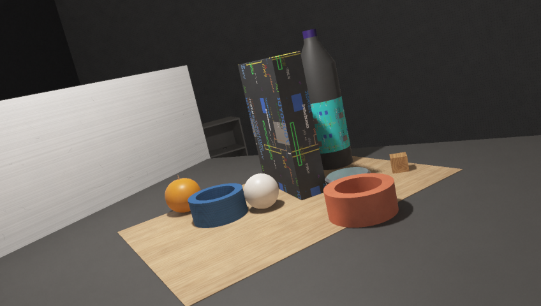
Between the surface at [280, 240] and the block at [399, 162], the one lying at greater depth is the block at [399, 162].
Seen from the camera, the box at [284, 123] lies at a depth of 78.9 centimetres.
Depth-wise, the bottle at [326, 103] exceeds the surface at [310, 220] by 22.5 centimetres.
